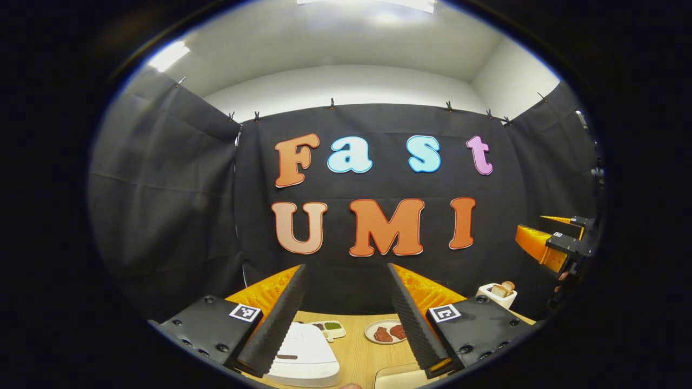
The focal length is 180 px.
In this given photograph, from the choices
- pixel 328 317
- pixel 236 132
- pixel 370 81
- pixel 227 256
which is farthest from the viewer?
pixel 370 81

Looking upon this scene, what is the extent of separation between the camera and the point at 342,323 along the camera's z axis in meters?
0.608

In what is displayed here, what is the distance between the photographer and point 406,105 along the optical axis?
0.872 m

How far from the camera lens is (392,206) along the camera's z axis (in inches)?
30.43

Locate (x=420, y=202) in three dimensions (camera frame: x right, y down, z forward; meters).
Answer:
(0.339, 0.029, 0.749)

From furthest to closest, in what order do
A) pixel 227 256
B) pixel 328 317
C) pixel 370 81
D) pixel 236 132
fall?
pixel 370 81
pixel 236 132
pixel 227 256
pixel 328 317

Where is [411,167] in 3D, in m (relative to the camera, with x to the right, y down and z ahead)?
(0.310, -0.160, 0.787)

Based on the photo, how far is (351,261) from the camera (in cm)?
77.4

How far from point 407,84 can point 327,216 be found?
73.92 inches

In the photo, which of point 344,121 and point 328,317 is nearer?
point 328,317

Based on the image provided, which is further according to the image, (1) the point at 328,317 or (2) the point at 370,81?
(2) the point at 370,81

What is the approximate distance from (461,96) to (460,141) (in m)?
1.367

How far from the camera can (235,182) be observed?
3.031 ft

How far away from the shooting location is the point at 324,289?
0.777 m

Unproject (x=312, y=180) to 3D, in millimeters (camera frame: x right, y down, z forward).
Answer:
(-174, -96, 860)

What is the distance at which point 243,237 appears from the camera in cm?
89.2

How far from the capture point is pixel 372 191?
0.800m

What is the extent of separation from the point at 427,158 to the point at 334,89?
150.9 cm

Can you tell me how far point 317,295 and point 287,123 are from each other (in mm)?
1157

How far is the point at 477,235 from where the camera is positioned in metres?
0.655

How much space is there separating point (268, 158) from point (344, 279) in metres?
0.871

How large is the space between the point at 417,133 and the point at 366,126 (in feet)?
0.912

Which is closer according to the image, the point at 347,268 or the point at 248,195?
the point at 347,268
